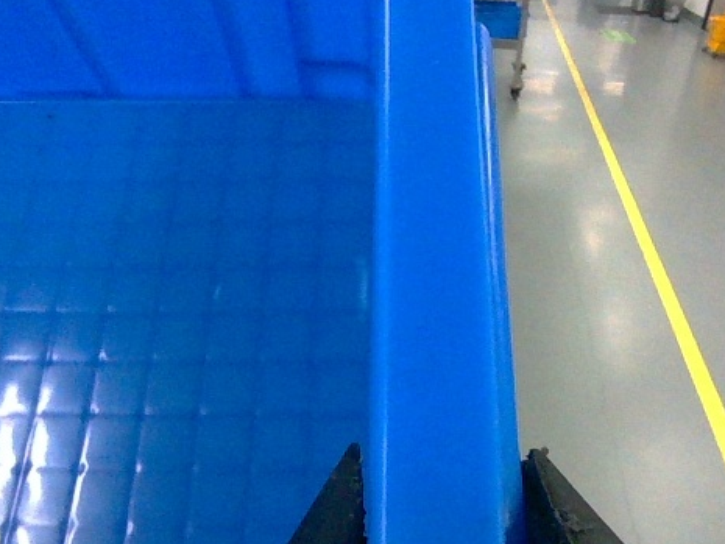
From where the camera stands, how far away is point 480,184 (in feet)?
0.30

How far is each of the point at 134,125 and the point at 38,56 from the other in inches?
1.77

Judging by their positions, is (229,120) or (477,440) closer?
(477,440)

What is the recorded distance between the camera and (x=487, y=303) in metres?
0.08

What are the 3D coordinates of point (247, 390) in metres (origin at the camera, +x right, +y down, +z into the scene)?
(-0.044, 0.046, 0.239)

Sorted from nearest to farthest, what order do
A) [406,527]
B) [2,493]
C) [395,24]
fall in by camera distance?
[406,527], [395,24], [2,493]

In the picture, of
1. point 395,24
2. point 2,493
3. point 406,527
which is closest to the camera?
point 406,527

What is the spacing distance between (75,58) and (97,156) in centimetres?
4.1

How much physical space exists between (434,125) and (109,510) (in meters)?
0.19

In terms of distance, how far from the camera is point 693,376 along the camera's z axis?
5.455 feet

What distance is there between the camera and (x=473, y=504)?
0.07 m

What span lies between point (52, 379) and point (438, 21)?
21.0 cm

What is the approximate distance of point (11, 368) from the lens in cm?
24.9

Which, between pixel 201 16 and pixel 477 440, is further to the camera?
pixel 201 16

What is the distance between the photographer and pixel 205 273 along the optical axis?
260 millimetres

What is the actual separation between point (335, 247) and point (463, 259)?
0.584 ft

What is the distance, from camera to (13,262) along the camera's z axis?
269 millimetres

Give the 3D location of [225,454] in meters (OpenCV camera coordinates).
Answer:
(-0.051, 0.068, 0.229)

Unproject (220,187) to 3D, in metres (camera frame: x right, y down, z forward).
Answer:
(-0.061, -0.036, 0.274)

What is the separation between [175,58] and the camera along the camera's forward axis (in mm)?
268

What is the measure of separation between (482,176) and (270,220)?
7.26 inches

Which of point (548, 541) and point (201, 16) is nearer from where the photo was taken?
point (548, 541)

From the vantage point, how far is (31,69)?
0.28 metres
